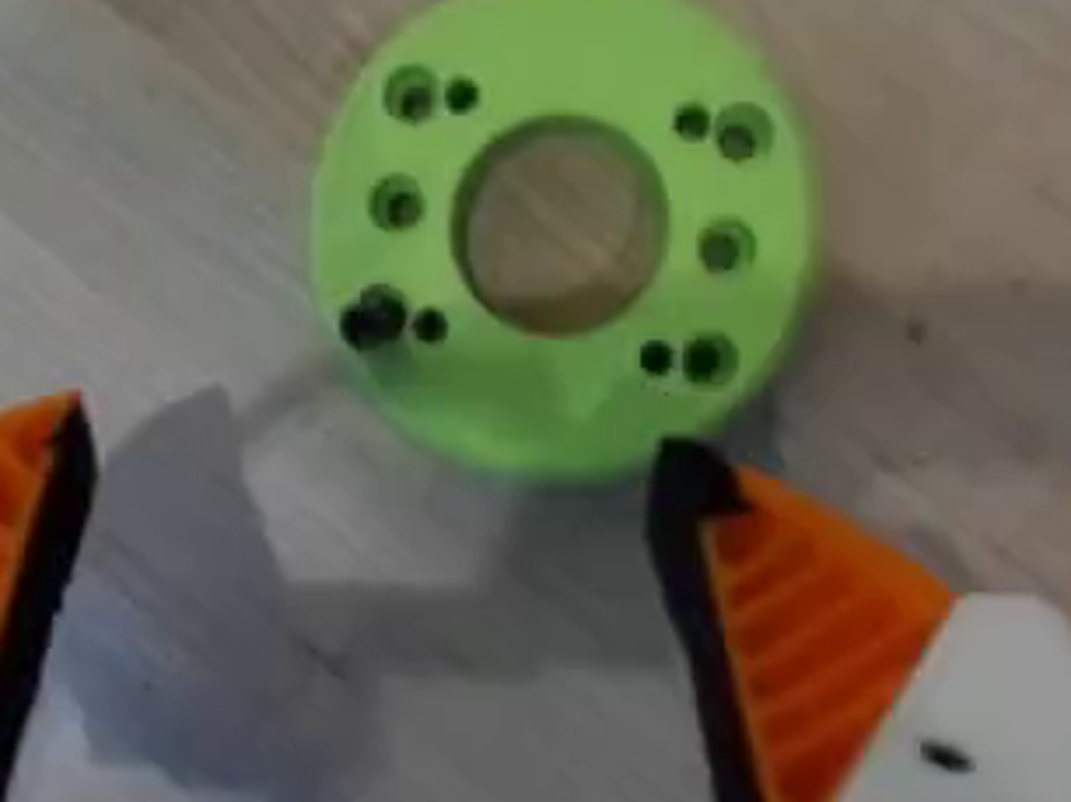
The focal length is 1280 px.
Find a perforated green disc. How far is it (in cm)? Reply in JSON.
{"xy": [561, 47], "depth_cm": 22.2}
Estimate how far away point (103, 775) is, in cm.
26.0
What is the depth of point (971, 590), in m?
0.23
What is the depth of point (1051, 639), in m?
0.17
